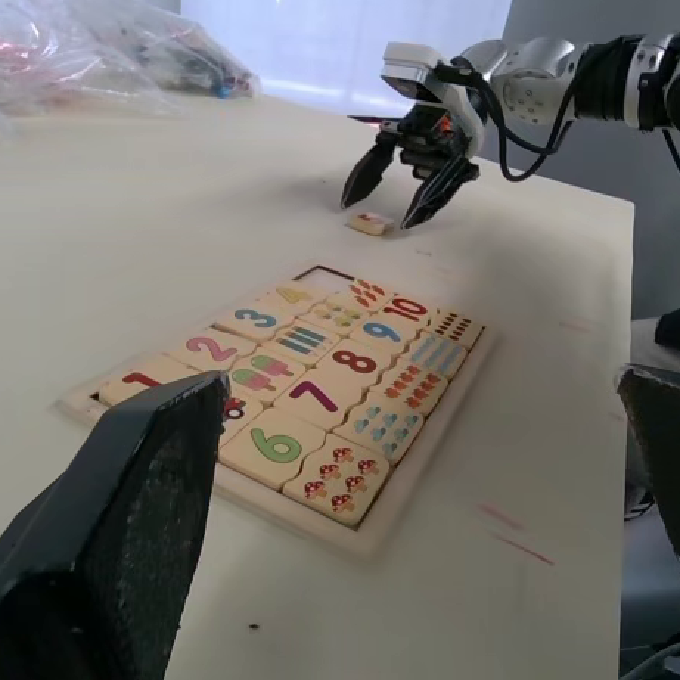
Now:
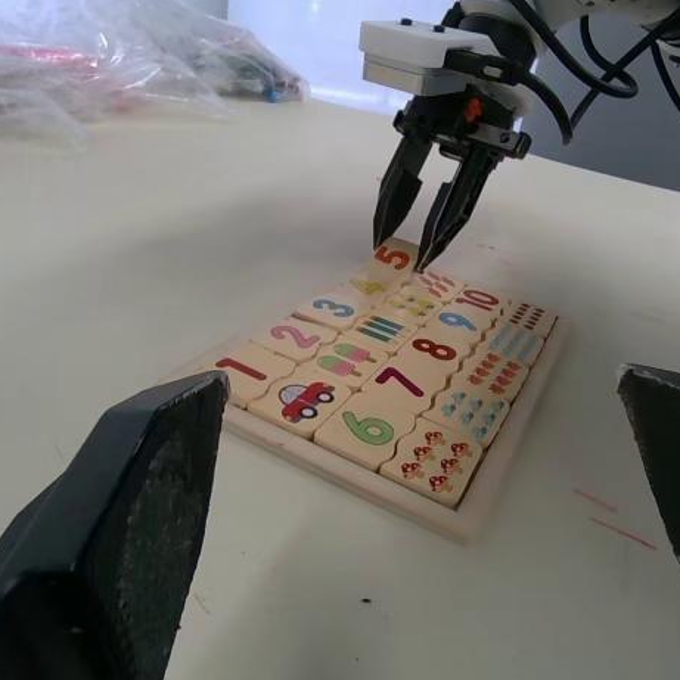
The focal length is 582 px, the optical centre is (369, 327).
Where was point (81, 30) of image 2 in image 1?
[11, 18]
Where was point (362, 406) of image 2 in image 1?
[272, 422]
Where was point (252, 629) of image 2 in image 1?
hidden
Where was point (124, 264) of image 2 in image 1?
[39, 270]
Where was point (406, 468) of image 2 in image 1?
[309, 487]
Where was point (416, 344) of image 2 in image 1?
[336, 356]
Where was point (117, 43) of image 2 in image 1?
[50, 33]
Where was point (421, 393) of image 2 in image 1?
[334, 407]
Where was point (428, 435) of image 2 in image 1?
[336, 452]
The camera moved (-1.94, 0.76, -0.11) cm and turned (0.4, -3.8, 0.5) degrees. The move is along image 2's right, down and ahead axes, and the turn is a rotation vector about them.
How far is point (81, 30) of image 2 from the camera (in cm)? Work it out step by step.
Same point in image 1: (11, 18)
Lens distortion: too large to triangulate
Depth ≈ 56.7 cm
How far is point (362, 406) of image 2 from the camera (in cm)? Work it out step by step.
Same point in image 1: (272, 422)
Lens distortion: small
Without the rotation = (272, 422) rotated by (-0.4, 3.8, -0.5) degrees = (312, 426)
Shift in x = 312 - 362 = -50 px
Pixels from centre = 312 - 369 = -57 px
Depth = (focal length × move right - pixels from centre × move ahead) / shift = (582 × (-1.94) - (-57) × (-0.11)) / (-50) = (-1129.08 - 6.27) / (-50) = -1135.35 / (-50) = 22.7 cm
